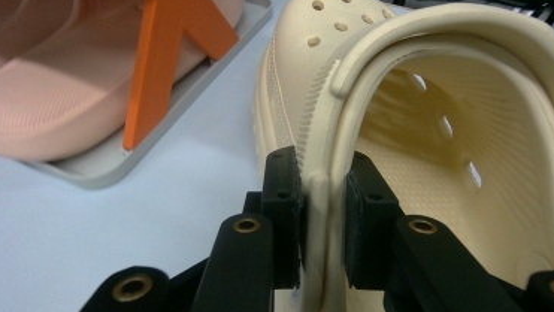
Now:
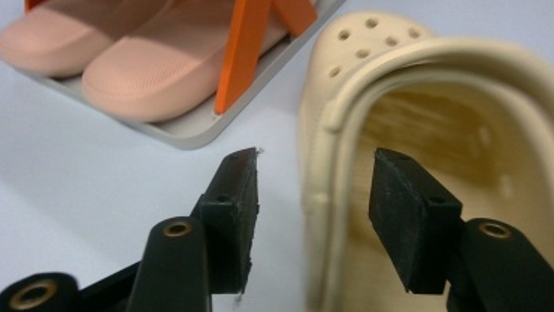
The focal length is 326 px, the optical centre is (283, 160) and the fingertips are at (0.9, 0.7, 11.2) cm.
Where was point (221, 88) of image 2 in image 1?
[129, 123]
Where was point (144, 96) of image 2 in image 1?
[35, 132]
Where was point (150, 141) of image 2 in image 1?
[47, 182]
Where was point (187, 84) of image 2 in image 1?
[89, 117]
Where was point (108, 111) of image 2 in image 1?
out of view
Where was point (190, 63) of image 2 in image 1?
[93, 94]
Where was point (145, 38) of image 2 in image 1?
[38, 63]
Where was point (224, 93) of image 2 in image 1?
[134, 125]
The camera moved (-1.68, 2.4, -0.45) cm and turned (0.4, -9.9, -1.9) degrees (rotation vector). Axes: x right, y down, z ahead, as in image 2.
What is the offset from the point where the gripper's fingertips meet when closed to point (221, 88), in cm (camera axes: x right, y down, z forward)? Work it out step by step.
Match in image 1: (129, 123)
Lens distortion: small
With the camera's turn undone = (129, 123) rotated by (-0.4, 9.9, 1.9) degrees = (195, 124)
Parallax in y = 124 - 88 = 36 px
Pixels from centre = 124 - 160 = -36 px
Depth = (focal length * move down - pixels from centre * move ahead) / parallax = (326 * 2.4 - (-36) * (-0.45)) / 36 = (782.4 - 16.2) / 36 = 766.2 / 36 = 21.3 cm
Right of the camera = (x - centre x) * depth / focal length = (221 - 283) * 21.3 / 326 = -4.1 cm
Down from the camera = (y - centre y) * depth / focal length = (88 - 160) * 21.3 / 326 = -4.7 cm
Offset = (right, down, depth) - fingertips = (-4.1, -4.7, 21.3) - (0.9, 0.7, 11.2) = (-5.0, -5.4, 10.1) cm
Between the fingers? no
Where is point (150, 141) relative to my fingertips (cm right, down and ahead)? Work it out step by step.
Match in image 1: (47, 182)
Lens distortion: small
With the camera's turn undone = (47, 182) rotated by (-0.4, 9.9, 1.9) degrees = (123, 176)
Parallax in y = 176 - 141 = 35 px
Pixels from centre = 176 - 160 = 16 px
Depth = (focal length * move down - pixels from centre * move ahead) / parallax = (326 * 2.4 - 16 * (-0.45)) / 35 = (782.4 - (-7.2)) / 35 = 789.6 / 35 = 22.6 cm
Right of the camera = (x - centre x) * depth / focal length = (150 - 283) * 22.6 / 326 = -9.2 cm
Down from the camera = (y - centre y) * depth / focal length = (141 - 160) * 22.6 / 326 = -1.3 cm
Offset = (right, down, depth) - fingertips = (-9.2, -1.3, 22.6) - (0.9, 0.7, 11.2) = (-10.1, -2.0, 11.4) cm
Between the fingers? no
